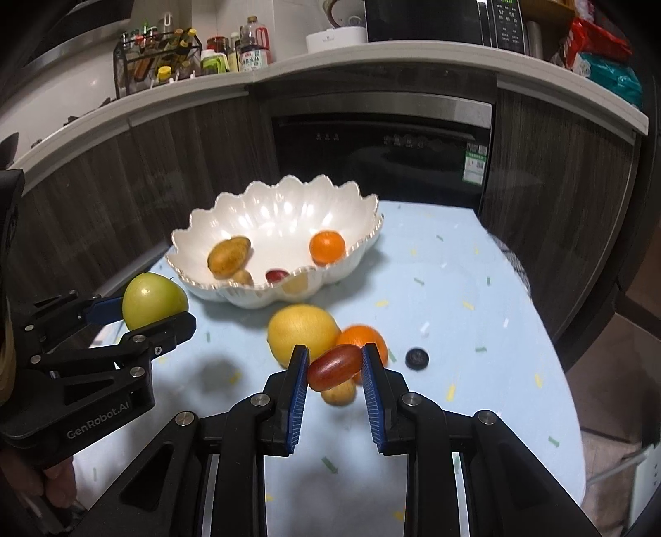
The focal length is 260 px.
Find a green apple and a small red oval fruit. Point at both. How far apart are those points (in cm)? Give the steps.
Green apple: at (152, 297), depth ≈ 12.1 cm
Small red oval fruit: at (338, 364), depth ≈ 10.7 cm
Difference across the image ≈ 11.1 cm
Depth difference = 12.1 - 10.7 = 1.4 cm
Distance = √(difference across the image² + depth difference²) = √(11.1² + 1.4²) = 11.2 cm
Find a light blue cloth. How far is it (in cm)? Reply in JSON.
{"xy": [434, 286], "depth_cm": 28.3}
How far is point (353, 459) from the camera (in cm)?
15.1
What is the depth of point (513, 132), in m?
0.316
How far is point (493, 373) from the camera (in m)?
0.187
